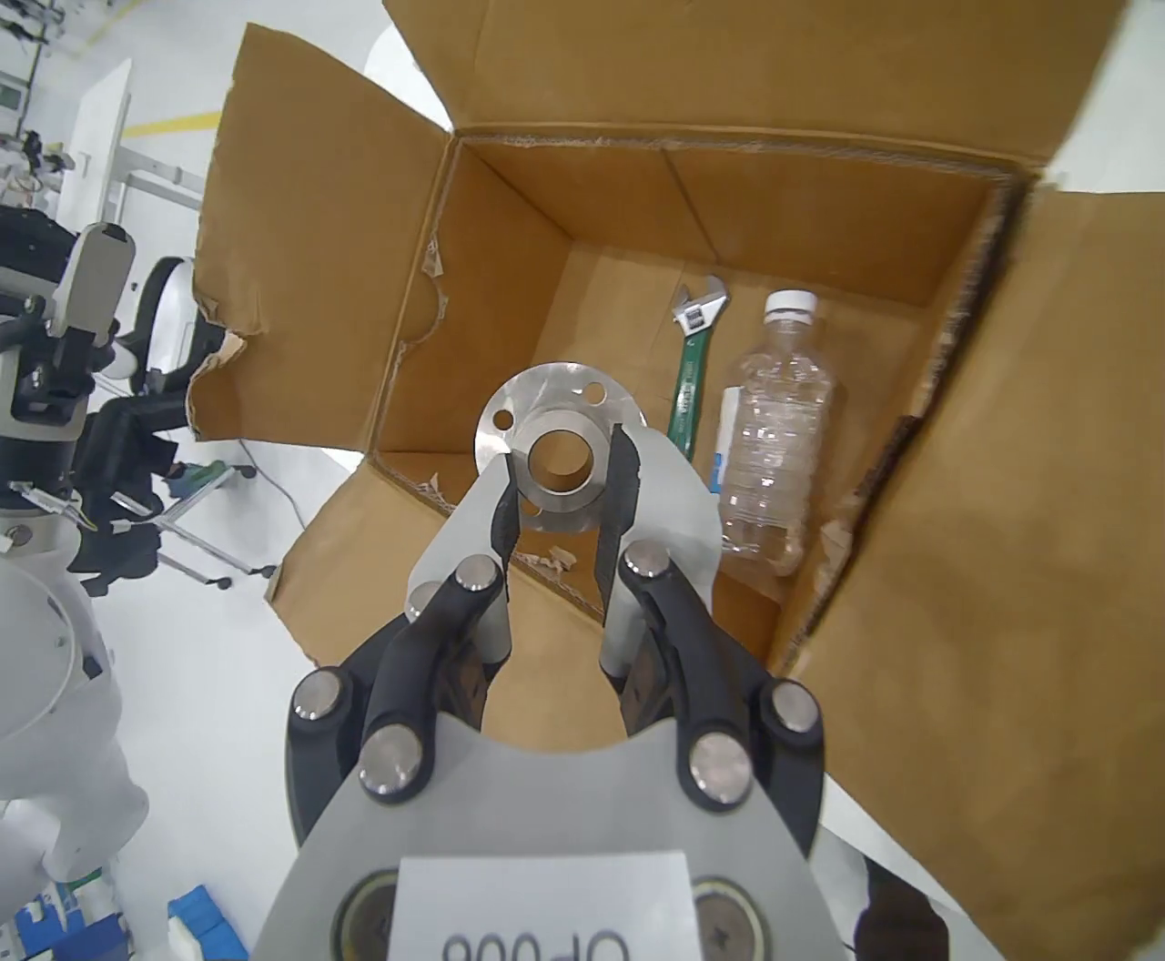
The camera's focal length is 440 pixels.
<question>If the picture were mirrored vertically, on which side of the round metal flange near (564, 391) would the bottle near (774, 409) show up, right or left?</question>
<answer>Right</answer>
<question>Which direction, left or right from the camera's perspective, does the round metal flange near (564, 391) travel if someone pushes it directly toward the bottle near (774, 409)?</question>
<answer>Right</answer>
